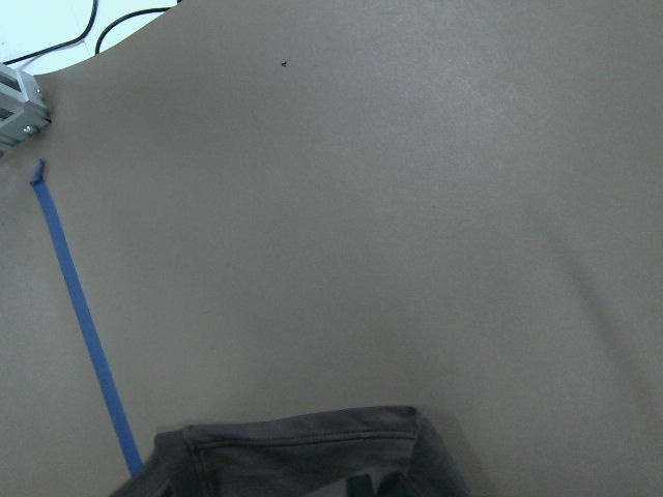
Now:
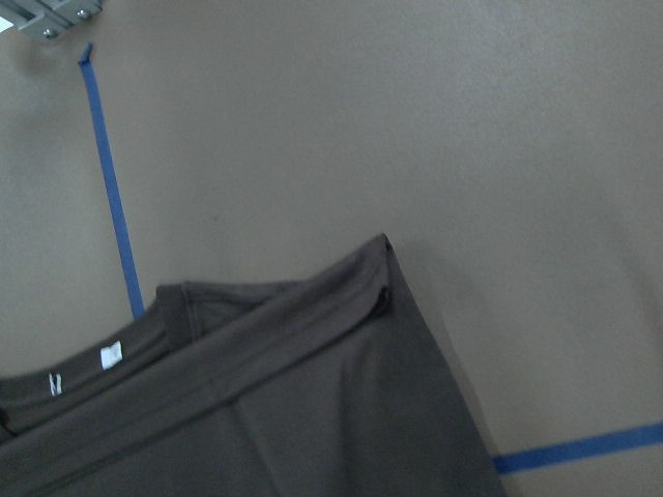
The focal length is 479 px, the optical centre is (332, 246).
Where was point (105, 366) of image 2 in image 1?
out of view
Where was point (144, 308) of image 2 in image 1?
[142, 462]
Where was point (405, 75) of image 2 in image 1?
[406, 169]
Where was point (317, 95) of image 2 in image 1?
[311, 199]
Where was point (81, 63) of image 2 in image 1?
[33, 183]
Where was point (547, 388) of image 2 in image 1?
out of view
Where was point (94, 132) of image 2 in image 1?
[58, 260]
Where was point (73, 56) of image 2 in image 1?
[23, 176]
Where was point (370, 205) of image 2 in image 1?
[389, 318]
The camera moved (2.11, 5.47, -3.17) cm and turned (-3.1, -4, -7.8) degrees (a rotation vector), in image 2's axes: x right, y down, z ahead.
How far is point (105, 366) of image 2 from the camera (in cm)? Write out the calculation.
Same point in image 1: out of view, so can't triangulate
Depth ~ 32.9 cm
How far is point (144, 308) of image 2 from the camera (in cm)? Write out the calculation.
Same point in image 1: (142, 462)
Lens distortion: small
Corrected for the turn = (142, 462) rotated by (3.1, 4, 7.8) degrees = (159, 402)
Shift in y = 402 - 308 = 94 px
Pixels from centre = 402 - 246 = 156 px
Depth = (focal length * move down - pixels from centre * move ahead) / shift = (479 * 5.47 - 156 * (-3.17)) / 94 = (2620.13 - (-494.52)) / 94 = 3114.65 / 94 = 33.1 cm
